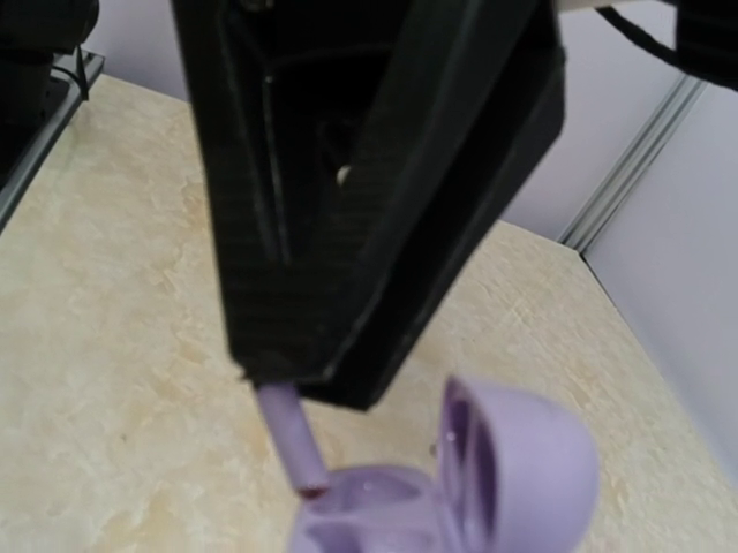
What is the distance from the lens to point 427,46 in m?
0.078

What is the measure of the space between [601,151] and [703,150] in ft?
0.499

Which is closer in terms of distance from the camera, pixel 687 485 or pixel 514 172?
pixel 514 172

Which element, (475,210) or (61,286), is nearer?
(475,210)

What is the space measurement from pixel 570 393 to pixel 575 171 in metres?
0.435

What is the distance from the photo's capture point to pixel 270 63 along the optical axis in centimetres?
10.3

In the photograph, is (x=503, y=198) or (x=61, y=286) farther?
(x=61, y=286)

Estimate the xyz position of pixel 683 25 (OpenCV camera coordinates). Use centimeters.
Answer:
(6.0, -4.7, 9.7)

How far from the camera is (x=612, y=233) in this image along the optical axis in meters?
0.873

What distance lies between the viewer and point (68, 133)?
1.592 feet

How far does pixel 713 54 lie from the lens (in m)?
0.092

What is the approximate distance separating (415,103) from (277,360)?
40 mm

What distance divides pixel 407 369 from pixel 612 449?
21.5 centimetres

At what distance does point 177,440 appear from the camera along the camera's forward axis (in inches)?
12.07

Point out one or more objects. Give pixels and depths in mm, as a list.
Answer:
- lilac charging case (375, 512): 83 mm

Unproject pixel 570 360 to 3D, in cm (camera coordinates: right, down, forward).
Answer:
(21.6, 8.7, 59.1)

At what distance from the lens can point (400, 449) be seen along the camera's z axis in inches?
15.00

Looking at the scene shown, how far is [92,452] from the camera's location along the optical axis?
0.906 ft
